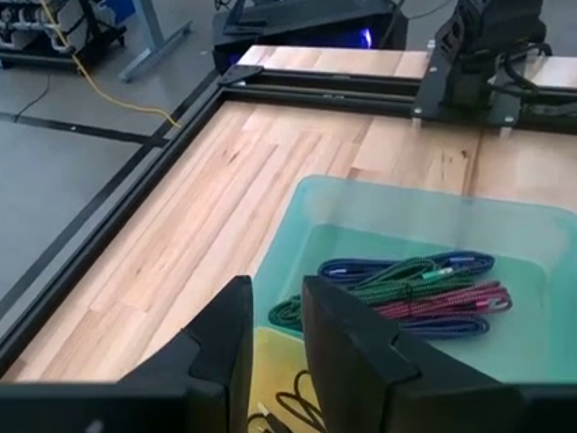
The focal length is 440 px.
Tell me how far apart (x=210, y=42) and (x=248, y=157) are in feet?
8.566

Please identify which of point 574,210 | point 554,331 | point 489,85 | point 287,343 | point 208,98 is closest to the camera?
point 287,343

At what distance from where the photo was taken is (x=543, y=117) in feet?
1.895

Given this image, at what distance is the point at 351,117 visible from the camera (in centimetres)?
65.9

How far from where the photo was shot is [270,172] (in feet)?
1.966

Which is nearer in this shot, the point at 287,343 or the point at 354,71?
the point at 287,343

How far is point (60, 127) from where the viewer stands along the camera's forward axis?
95.66 inches

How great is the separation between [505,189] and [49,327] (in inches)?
21.08

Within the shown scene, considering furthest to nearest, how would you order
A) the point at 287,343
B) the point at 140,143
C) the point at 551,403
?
the point at 140,143 → the point at 287,343 → the point at 551,403

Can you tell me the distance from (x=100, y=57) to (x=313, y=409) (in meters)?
3.189

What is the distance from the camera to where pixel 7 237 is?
1.828m

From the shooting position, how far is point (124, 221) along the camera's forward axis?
1.837 feet

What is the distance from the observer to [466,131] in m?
0.607

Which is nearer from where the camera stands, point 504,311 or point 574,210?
point 504,311

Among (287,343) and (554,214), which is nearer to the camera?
(287,343)

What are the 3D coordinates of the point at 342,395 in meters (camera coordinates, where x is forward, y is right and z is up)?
(0.078, 0.009, -0.031)

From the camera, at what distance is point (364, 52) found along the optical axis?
30.19 inches

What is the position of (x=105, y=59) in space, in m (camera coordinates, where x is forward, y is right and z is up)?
(2.982, -1.291, 1.108)

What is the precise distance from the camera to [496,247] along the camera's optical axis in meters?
0.466

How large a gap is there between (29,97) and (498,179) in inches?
119.47

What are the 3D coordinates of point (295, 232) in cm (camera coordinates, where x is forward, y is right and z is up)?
(48.5, 0.6, -1.7)

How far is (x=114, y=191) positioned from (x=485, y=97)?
1730 millimetres

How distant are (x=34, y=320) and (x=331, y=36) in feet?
3.708
